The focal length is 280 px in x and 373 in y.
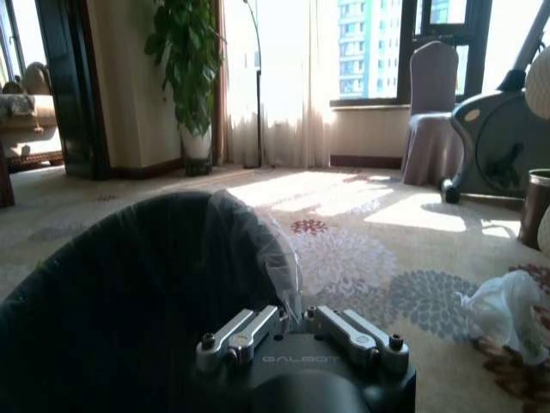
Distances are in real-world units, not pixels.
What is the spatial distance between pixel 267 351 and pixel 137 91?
3.16m

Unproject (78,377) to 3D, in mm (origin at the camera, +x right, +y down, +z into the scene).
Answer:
(-154, 96, 217)

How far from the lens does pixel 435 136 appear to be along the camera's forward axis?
2225 millimetres

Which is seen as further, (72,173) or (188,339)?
(72,173)

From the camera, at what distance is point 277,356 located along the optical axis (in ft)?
0.43

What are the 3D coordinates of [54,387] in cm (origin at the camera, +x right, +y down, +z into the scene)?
(-16.3, 9.6, 20.4)

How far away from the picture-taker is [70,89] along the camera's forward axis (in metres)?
2.90

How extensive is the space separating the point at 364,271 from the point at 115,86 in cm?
284.0

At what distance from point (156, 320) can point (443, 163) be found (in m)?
2.48

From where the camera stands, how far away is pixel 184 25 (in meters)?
2.59

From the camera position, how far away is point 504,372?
72.1 centimetres

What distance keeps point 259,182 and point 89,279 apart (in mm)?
2382

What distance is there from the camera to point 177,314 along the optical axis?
250mm

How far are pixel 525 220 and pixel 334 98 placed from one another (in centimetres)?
217.5

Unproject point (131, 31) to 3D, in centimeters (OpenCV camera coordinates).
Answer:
(-140.5, -132.3, 269.9)

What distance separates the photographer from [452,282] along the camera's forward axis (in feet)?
3.53

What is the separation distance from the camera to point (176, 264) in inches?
9.88

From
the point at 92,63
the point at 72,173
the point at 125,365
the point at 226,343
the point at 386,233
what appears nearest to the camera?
the point at 226,343

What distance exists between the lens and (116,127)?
293.0 centimetres

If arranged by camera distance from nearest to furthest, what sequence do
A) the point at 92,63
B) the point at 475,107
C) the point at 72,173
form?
the point at 475,107 → the point at 92,63 → the point at 72,173

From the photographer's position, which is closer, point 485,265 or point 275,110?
point 485,265

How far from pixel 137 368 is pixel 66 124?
370.1cm

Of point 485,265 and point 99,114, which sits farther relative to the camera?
point 99,114
